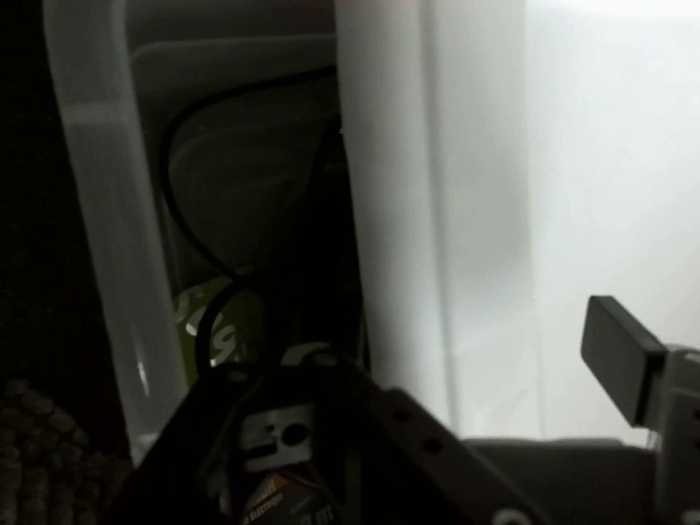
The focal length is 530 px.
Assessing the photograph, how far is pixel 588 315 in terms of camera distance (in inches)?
6.23

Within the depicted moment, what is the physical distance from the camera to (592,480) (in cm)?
8.5

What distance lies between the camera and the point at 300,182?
0.30 m

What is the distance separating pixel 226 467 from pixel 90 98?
0.08m

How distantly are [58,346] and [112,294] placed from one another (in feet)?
0.44

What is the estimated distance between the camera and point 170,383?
12.5cm

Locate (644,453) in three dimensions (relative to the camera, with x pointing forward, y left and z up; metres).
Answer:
(0.091, -0.052, -0.034)

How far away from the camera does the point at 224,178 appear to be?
275 millimetres

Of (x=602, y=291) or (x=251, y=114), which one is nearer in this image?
(x=602, y=291)

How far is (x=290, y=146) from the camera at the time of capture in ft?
0.96

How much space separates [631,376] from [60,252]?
0.22 metres

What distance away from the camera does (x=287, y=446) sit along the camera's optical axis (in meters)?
0.12

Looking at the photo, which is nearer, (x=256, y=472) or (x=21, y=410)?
(x=256, y=472)

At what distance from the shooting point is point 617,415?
22.3 cm

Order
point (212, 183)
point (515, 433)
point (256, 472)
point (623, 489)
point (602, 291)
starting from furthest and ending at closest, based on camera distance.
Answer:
point (212, 183), point (602, 291), point (515, 433), point (256, 472), point (623, 489)

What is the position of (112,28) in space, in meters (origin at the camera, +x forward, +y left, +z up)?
(0.111, 0.048, 0.047)

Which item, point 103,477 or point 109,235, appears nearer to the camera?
point 109,235

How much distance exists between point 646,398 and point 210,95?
0.22 metres

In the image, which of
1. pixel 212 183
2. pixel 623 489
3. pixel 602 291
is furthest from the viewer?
pixel 212 183

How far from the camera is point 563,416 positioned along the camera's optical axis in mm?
201

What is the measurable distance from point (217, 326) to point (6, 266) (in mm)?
97

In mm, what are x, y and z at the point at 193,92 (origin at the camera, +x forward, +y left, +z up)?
(241, 69, 75)

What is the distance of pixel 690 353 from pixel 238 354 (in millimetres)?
221
